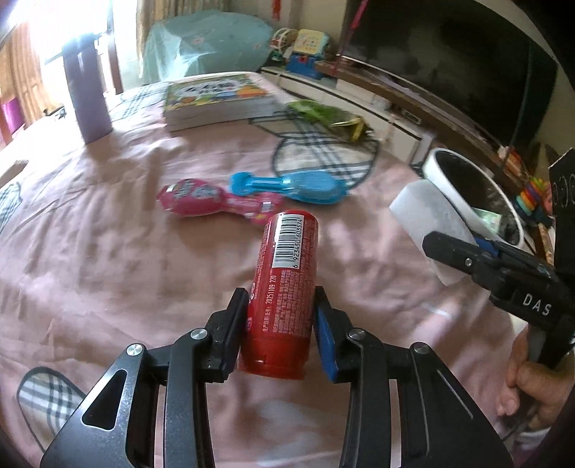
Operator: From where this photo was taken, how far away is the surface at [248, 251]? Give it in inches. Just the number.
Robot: 6.2
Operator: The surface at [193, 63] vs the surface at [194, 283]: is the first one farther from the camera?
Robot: Yes.
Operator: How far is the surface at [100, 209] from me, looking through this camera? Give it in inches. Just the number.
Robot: 6.5
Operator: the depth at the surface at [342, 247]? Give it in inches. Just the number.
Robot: 6.6
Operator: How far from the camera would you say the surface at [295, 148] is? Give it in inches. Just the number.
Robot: 9.6
